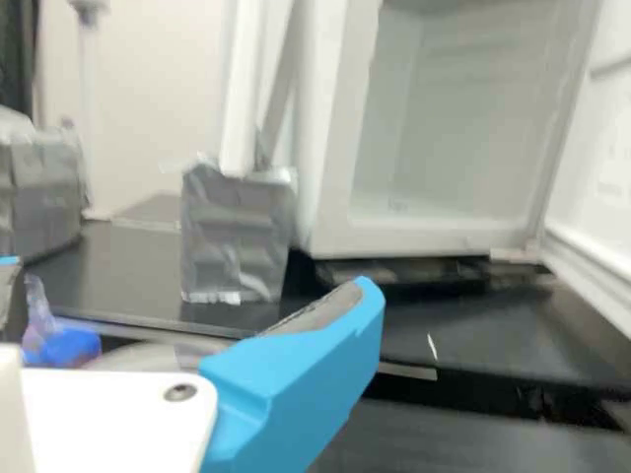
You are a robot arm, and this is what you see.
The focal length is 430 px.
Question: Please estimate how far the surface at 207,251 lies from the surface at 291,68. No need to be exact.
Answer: Around 20 cm

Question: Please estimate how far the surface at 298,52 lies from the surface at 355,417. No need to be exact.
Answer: Around 33 cm

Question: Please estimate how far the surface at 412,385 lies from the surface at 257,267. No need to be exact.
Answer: Around 16 cm

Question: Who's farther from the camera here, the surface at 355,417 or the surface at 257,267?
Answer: The surface at 257,267

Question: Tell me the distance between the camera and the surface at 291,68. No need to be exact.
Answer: Around 43 cm

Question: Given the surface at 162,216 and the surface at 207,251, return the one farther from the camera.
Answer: The surface at 162,216

